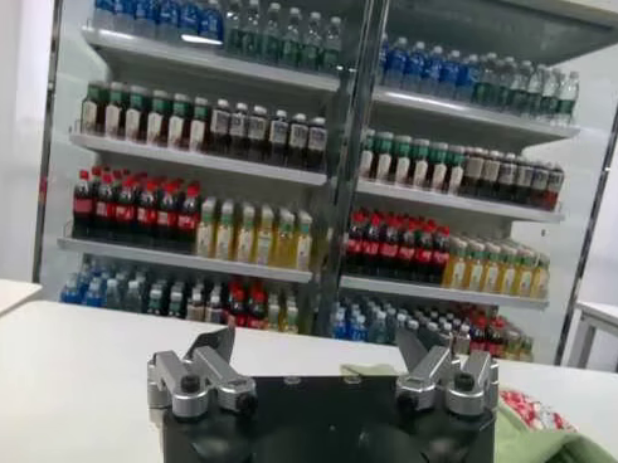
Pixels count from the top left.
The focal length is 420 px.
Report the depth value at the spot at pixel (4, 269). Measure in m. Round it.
2.0 m.
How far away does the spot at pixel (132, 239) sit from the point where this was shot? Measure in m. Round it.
1.4 m.
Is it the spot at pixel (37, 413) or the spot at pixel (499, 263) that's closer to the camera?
The spot at pixel (37, 413).
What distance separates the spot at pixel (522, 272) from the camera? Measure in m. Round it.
1.7 m.
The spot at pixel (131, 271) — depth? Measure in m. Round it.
1.6 m.
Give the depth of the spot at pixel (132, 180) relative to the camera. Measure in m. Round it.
1.5 m.
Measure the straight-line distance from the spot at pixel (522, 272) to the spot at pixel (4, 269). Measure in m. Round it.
2.4 m.
